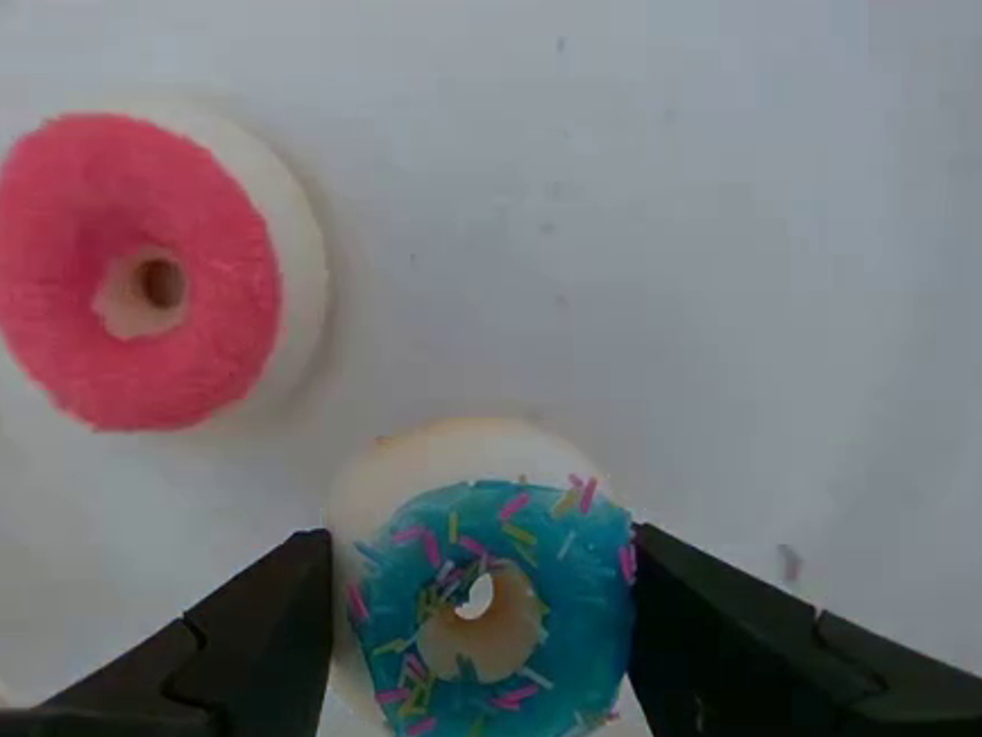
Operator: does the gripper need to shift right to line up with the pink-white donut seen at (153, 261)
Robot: no
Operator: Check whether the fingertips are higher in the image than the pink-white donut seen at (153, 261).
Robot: No.
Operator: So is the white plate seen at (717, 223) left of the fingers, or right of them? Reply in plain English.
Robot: Right, I think.
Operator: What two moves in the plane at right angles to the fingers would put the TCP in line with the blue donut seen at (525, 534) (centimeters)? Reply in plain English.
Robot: The offset is 1 centimeter to the right and 1 centimeter up.
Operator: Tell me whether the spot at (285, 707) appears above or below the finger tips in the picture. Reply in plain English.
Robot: In the picture, the spot at (285, 707) is below the finger tips.
